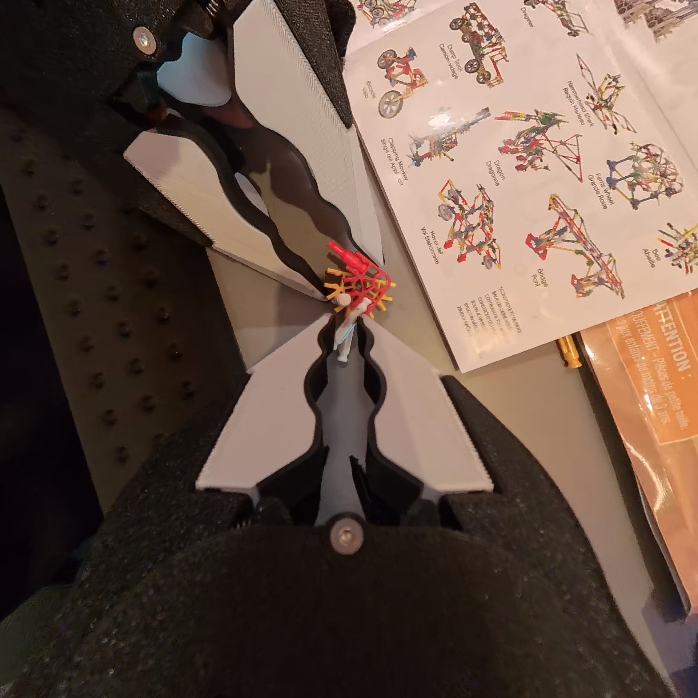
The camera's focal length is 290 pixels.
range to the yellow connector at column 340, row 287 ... 152 mm.
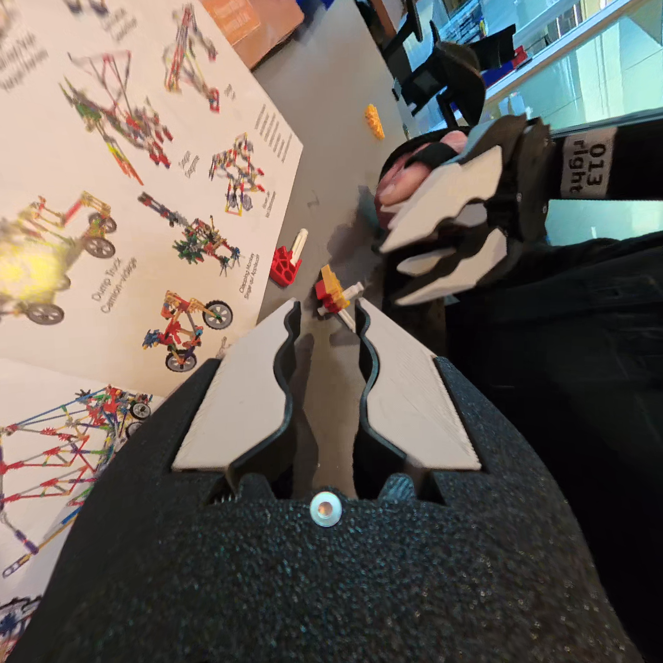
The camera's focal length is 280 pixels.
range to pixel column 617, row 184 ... 167 mm.
